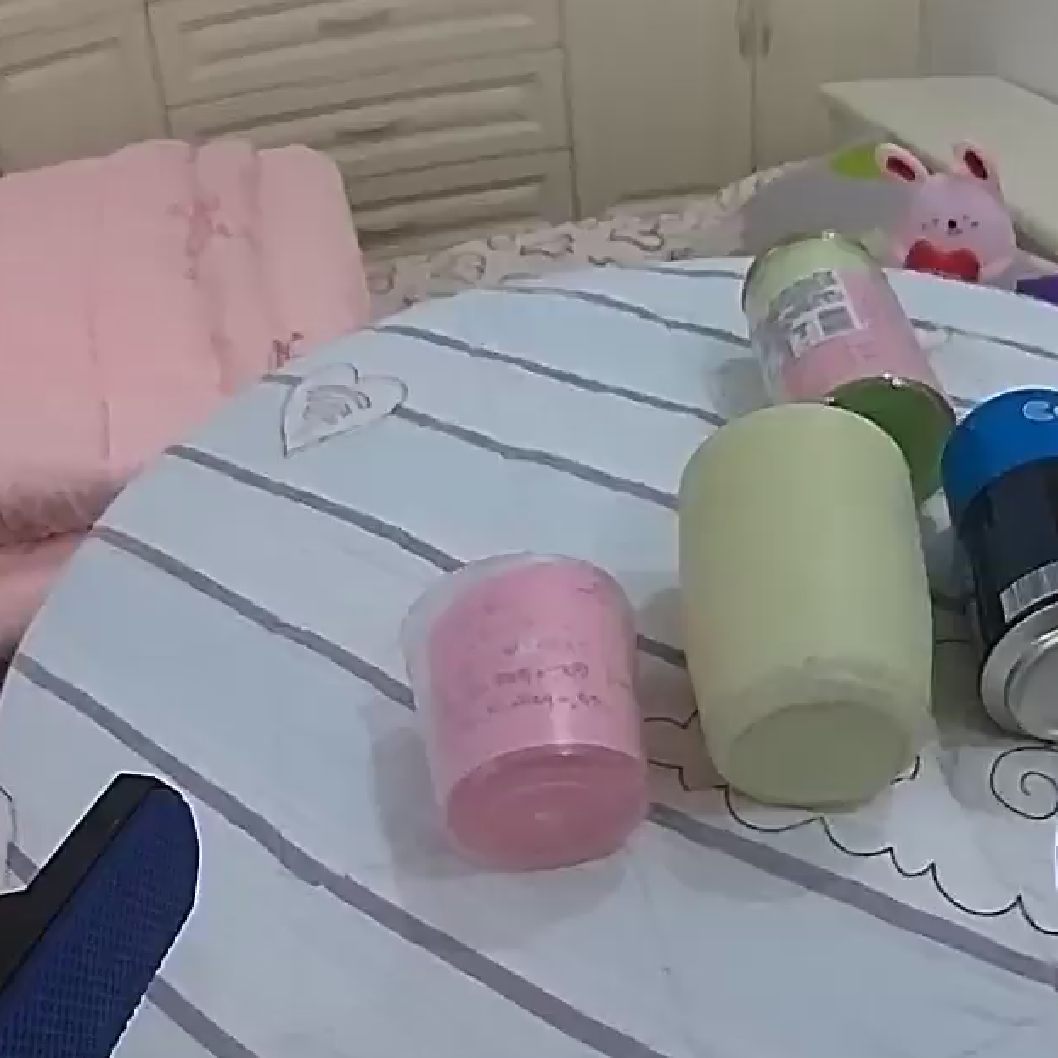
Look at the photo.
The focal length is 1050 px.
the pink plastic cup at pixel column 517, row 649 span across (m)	0.058
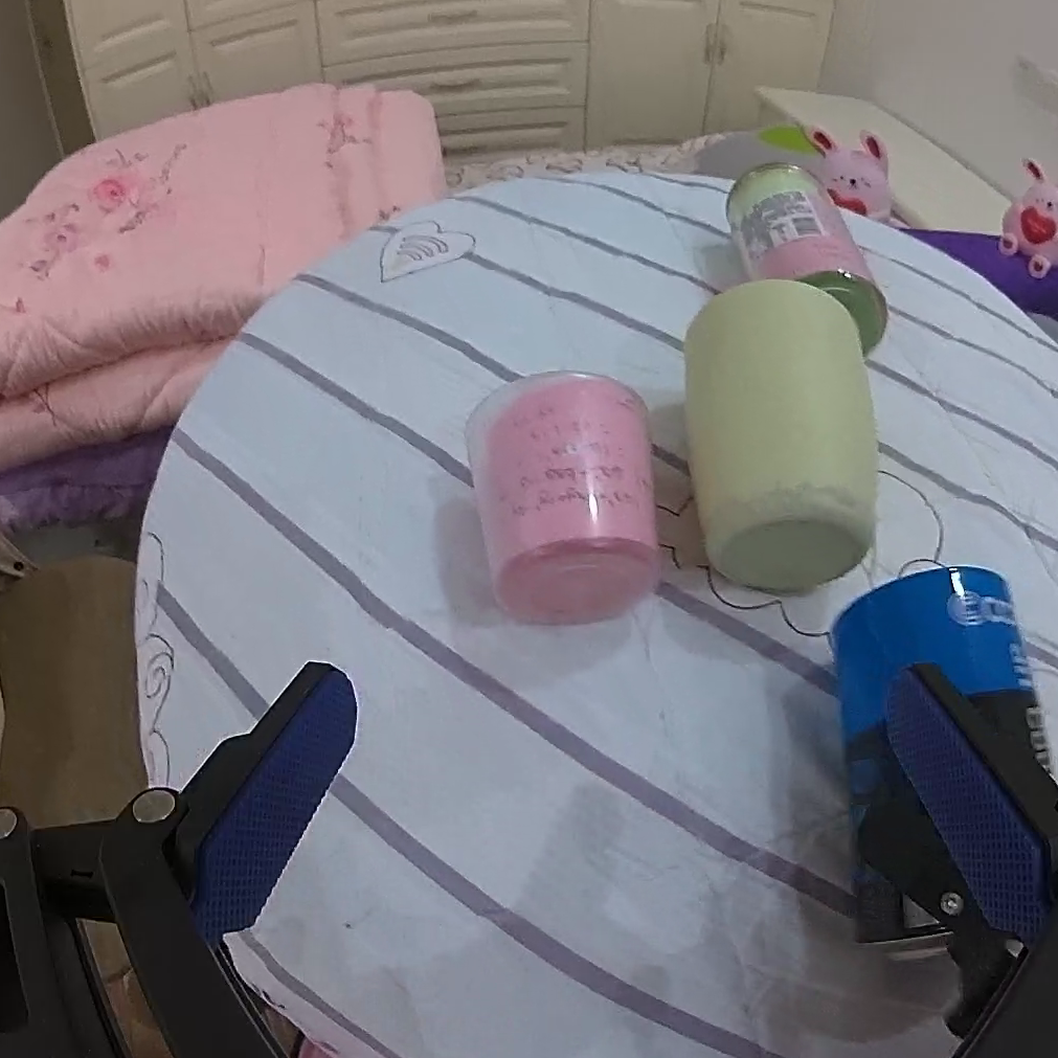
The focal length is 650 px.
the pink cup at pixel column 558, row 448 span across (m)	0.057
